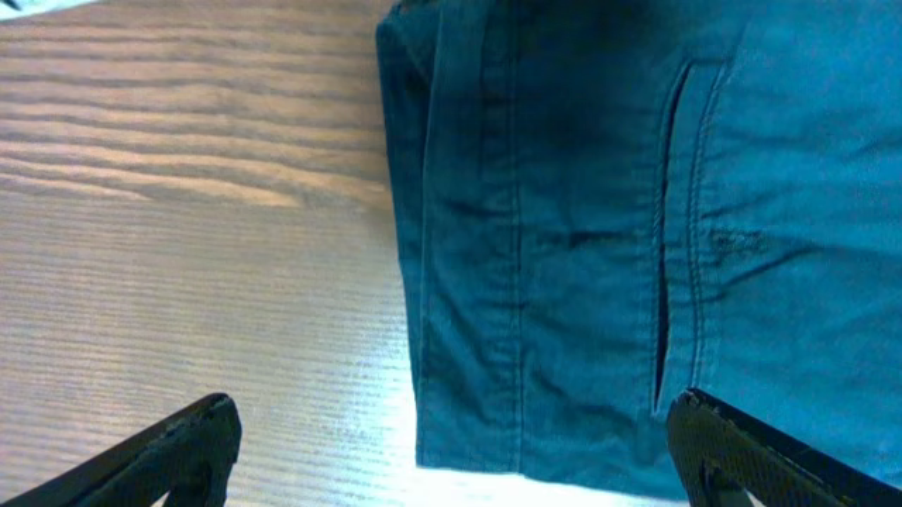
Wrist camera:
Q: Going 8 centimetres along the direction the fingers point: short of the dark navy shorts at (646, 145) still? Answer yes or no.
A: Yes
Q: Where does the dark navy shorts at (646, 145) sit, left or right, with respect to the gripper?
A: right
